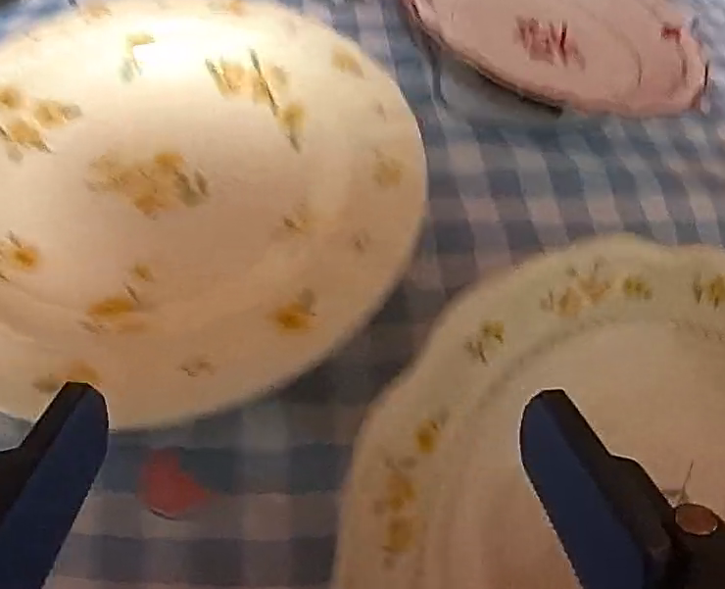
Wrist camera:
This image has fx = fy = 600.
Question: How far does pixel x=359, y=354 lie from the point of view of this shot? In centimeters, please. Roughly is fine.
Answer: 20 cm

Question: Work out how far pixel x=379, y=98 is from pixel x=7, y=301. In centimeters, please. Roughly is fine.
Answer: 15 cm

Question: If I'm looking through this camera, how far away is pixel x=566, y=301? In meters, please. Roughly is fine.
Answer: 0.19 m

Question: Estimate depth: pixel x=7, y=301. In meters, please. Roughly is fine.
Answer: 0.17 m

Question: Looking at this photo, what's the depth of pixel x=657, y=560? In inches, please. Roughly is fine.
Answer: 3 in

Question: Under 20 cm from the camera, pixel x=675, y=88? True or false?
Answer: False

